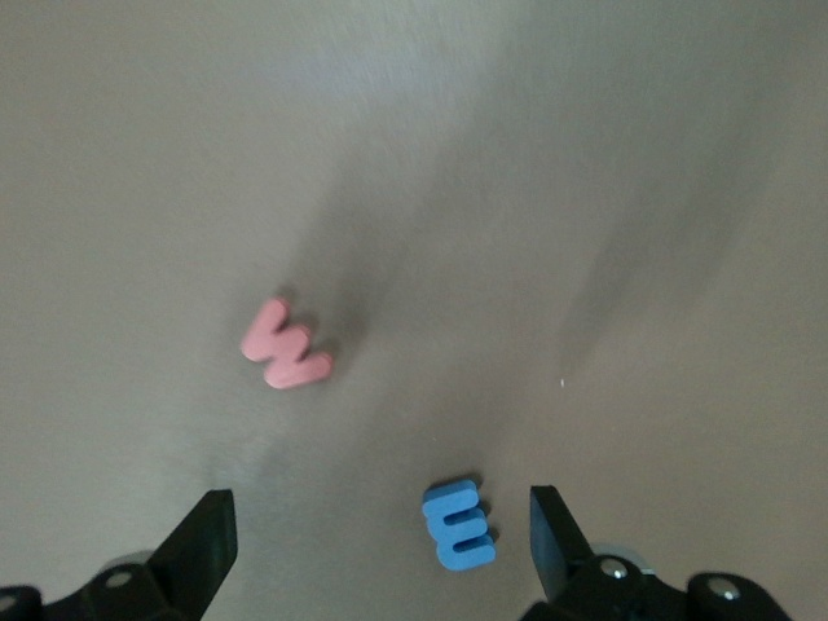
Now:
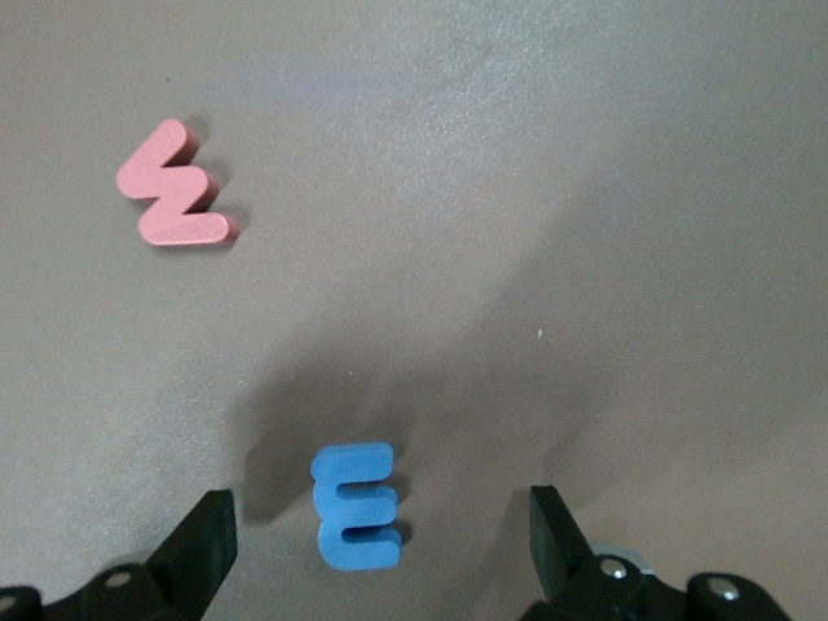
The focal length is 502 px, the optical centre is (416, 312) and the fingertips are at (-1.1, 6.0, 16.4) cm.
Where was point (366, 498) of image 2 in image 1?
[464, 521]
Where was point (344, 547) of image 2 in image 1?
[456, 556]
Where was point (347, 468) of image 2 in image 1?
[448, 505]
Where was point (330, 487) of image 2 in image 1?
[439, 519]
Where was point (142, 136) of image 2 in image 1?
[252, 315]
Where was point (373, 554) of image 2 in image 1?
[476, 555]
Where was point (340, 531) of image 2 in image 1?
[451, 546]
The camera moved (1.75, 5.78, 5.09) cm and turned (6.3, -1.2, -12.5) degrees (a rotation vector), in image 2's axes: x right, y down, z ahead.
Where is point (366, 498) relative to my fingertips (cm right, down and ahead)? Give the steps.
Same point in image 1: (464, 521)
Lens distortion: small
With the camera's turn undone = (464, 521) rotated by (-6.3, 1.2, 12.5) degrees = (422, 596)
Disparity in y = 596 - 498 = 98 px
Pixels from centre = 596 - 312 = 284 px
Depth = (focal length × move down - pixels from centre × move ahead) / disparity = (502 × 5.78 - 284 × 5.09) / 98 = (2901.56 - 1445.56) / 98 = 1456 / 98 = 14.9 cm
Right of the camera = (x - centre x) × depth / focal length = (366 - 416) × 14.9 / 502 = -1.5 cm
Down from the camera = (y - centre y) × depth / focal length = (498 - 312) × 14.9 / 502 = 5.5 cm
From the fingertips = (right, down, depth) - fingertips = (-1.5, 5.5, 14.9) - (-1.1, 6.0, 16.4) = (-0.4, -0.5, -1.5) cm
Would closing now pinch that exact spot? yes
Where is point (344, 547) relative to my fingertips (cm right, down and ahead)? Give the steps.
Same point in image 1: (456, 556)
Lens distortion: small
With the camera's turn undone = (456, 556) rotated by (-6.3, 1.2, 12.5) degrees = (406, 633)
Disparity in y = 633 - 547 = 86 px
Pixels from centre = 633 - 312 = 321 px
Depth = (focal length × move down - pixels from centre × move ahead) / disparity = (502 × 5.78 - 321 × 5.09) / 86 = (2901.56 - 1633.89) / 86 = 1267.67 / 86 = 14.7 cm
Right of the camera = (x - centre x) × depth / focal length = (344 - 416) × 14.7 / 502 = -2.1 cm
Down from the camera = (y - centre y) × depth / focal length = (547 - 312) × 14.7 / 502 = 6.9 cm
From the fingertips = (right, down, depth) - fingertips = (-2.1, 6.9, 14.7) - (-1.1, 6.0, 16.4) = (-1.0, 0.9, -1.7) cm
Would closing now pinch that exact spot? yes
